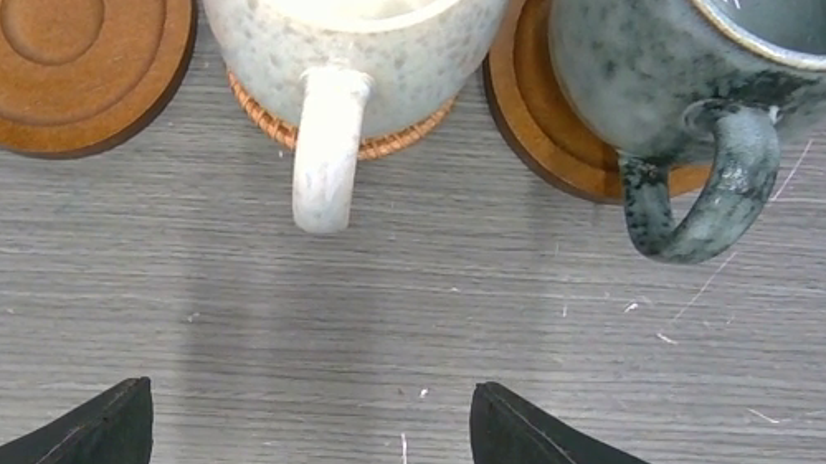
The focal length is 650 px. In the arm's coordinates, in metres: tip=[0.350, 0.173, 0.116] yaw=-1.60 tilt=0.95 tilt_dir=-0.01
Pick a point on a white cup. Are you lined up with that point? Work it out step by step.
White cup: at (351, 38)
Going straight down, the gripper lands at: (320, 384)
Error right in the image ≈ 0.010 m
Error up in the image ≈ 0.088 m
Image right, in the arm's axes = (cos(yaw), sin(yaw)) = (cos(-1.60), sin(-1.60)) = (-0.029, -1.000)
Image up, in the arm's axes = (-sin(yaw), cos(yaw)) = (1.000, -0.029)
Move = error right × image right + error up × image up = 0.010 × (-0.029, -1.000) + 0.088 × (1.000, -0.029) = (0.088, -0.013) m
Goal = tip + move = (0.350, 0.173) + (0.088, -0.013) = (0.438, 0.160) m
Distance to move = √(0.088² + (-0.013)²) = 0.089 m
Lined up (within 0.02 m)? 0.089 ≥ 0.02, so no
